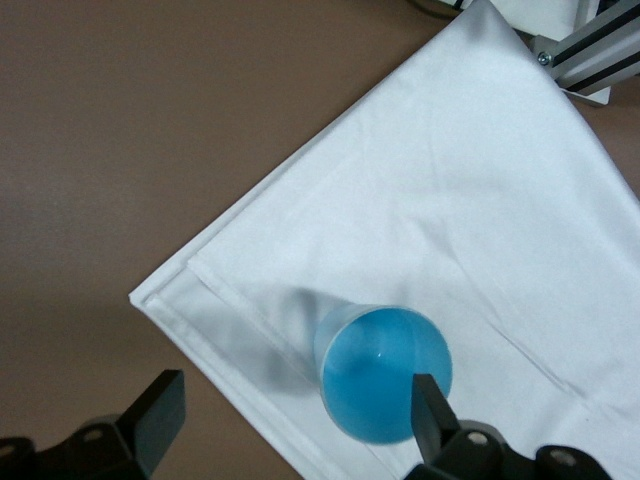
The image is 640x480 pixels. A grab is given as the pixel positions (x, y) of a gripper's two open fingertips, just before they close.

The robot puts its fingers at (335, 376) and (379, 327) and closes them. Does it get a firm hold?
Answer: No

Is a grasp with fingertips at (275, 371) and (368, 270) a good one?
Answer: No

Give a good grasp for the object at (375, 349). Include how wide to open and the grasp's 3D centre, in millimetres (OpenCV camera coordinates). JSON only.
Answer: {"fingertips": [[319, 406], [394, 299]], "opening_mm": 90, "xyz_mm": [24, 75, 271]}

